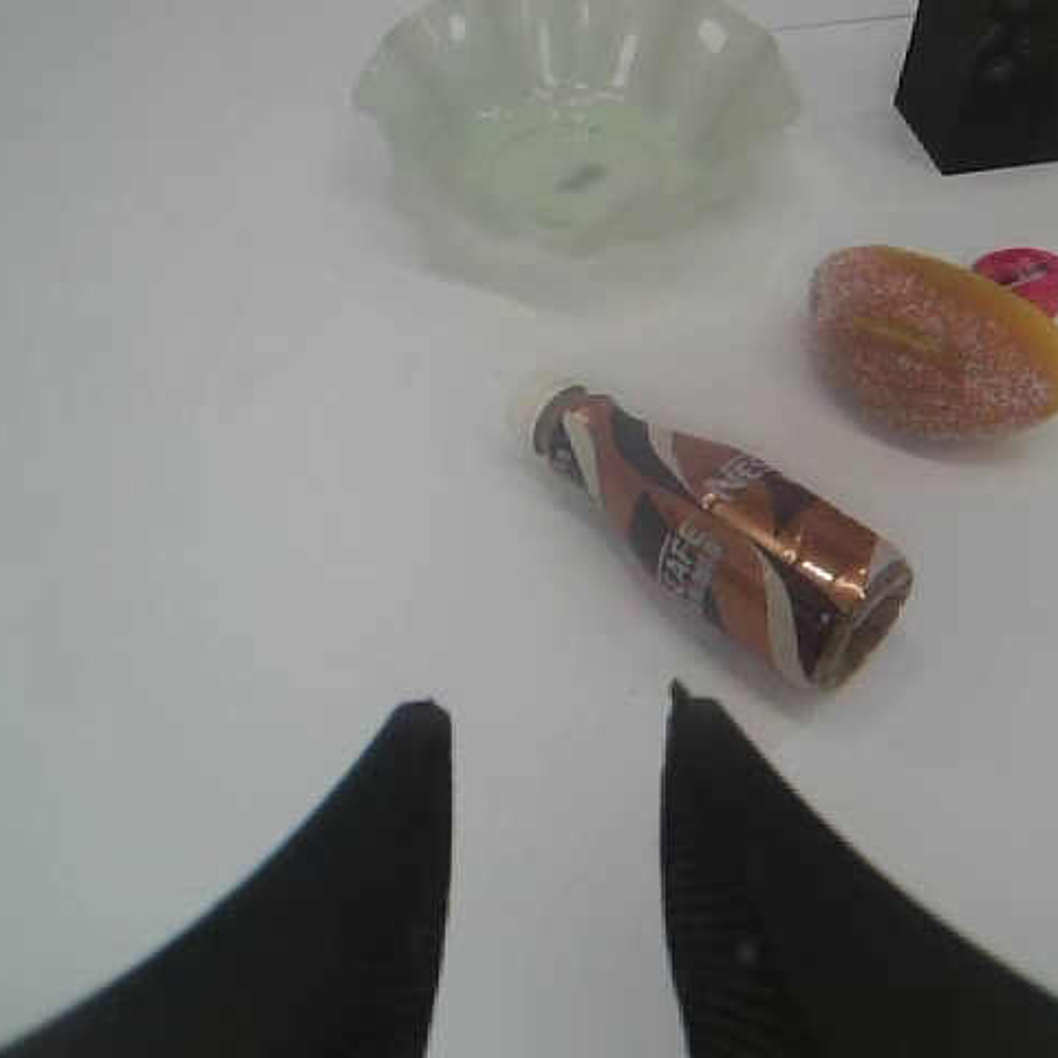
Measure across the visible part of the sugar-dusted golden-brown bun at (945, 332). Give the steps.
Real size ≈ 6.6 cm
Opposite edges: (918, 432), (963, 270)
Apparent size = √((963 - 918)² + (432 - 270)²) = 168 px
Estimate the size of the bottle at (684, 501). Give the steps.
Real size ≈ 16.6 cm
Opposite edges: (523, 386), (878, 640)
Apparent size = √((878 - 523)² + (640 - 386)²) = 437 px
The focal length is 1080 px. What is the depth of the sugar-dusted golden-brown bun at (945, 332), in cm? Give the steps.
Depth = focal length · real size / apparent size = 1080 · 6.6 / 168 = 42.4 cm
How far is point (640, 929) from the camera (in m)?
0.339
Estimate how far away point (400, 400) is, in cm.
48.2
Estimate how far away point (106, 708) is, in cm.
39.1
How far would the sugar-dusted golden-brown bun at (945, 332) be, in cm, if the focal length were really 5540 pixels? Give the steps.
Depth = focal length · real size / apparent size = 5540 · 6.6 / 168 = 217.6 cm
